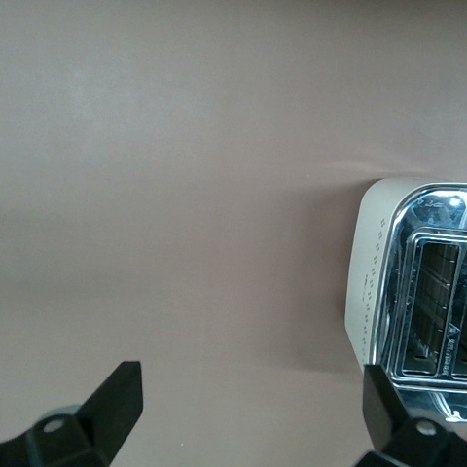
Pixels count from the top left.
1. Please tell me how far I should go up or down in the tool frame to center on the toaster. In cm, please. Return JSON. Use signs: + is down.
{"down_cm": -1.0}
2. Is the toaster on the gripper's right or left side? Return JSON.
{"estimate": "right"}
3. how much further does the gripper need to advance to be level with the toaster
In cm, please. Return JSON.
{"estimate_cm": 21.1}
